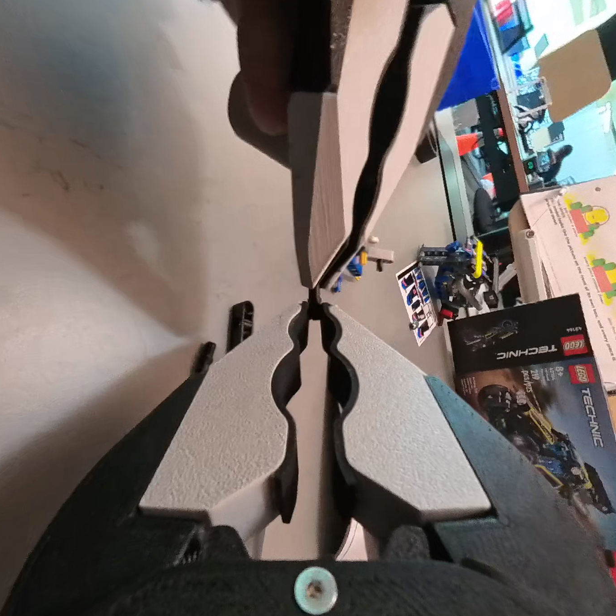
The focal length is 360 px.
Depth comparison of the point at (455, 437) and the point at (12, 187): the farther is the point at (12, 187).
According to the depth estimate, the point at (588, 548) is 5 cm from the camera.
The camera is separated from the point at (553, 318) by 39 cm.
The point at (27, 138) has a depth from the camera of 13 cm.
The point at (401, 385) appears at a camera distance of 9 cm.
